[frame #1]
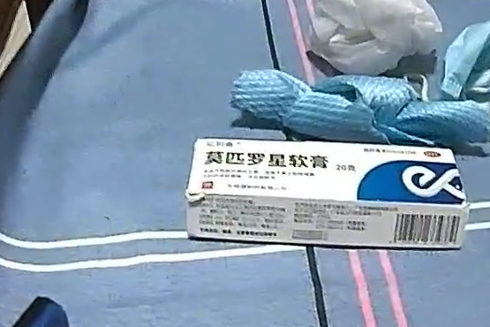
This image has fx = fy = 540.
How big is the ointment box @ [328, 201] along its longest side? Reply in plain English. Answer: About 0.133 m.
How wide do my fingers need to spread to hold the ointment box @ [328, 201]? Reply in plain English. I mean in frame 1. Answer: Around 0.052 m across.
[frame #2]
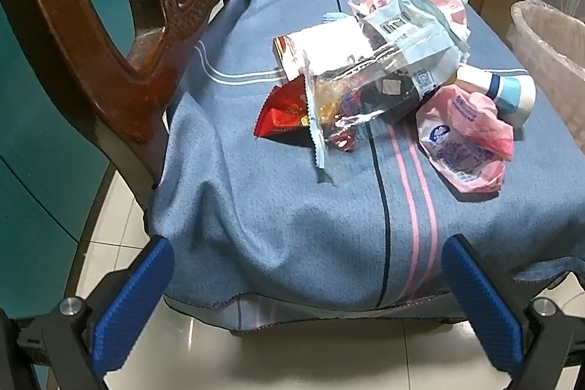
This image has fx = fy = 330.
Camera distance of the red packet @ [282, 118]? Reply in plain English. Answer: 0.260 m or so.
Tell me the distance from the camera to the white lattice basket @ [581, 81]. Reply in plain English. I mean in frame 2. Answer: The white lattice basket @ [581, 81] sits about 0.270 m away.
